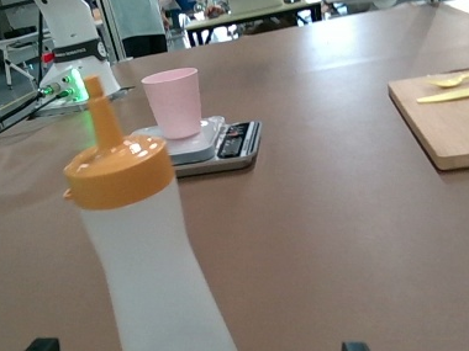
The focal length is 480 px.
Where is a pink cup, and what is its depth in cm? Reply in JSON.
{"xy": [172, 89], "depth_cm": 61.6}
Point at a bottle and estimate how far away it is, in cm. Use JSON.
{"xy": [177, 341], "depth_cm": 26.3}
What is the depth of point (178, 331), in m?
0.261
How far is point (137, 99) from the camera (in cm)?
113.9
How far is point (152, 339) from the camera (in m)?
0.260
